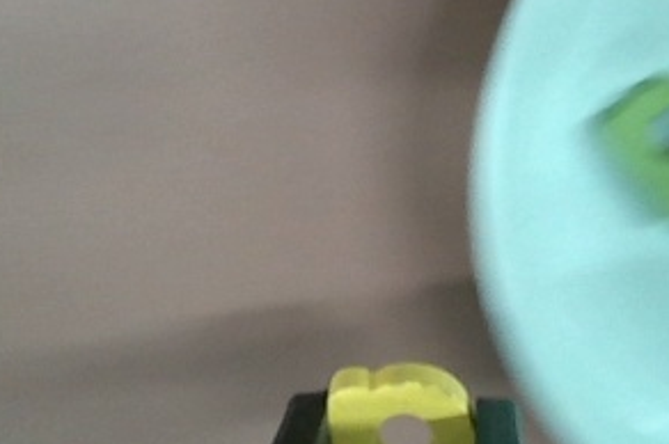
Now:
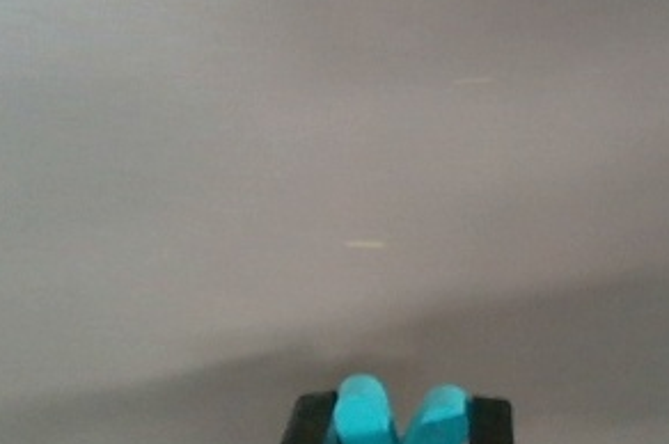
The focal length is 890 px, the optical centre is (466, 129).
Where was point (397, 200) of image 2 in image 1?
out of view
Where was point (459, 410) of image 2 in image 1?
on the gripper
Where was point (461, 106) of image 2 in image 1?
out of view
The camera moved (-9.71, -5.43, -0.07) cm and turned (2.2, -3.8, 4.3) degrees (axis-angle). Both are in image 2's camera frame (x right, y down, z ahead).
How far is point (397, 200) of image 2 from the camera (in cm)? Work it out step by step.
In image 1: out of view, so can't triangulate
Depth by eye ≈ 17.9 cm
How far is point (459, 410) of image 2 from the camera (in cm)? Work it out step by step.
In image 1: it moves with the camera, so can't triangulate
Depth by eye ≈ 15.1 cm
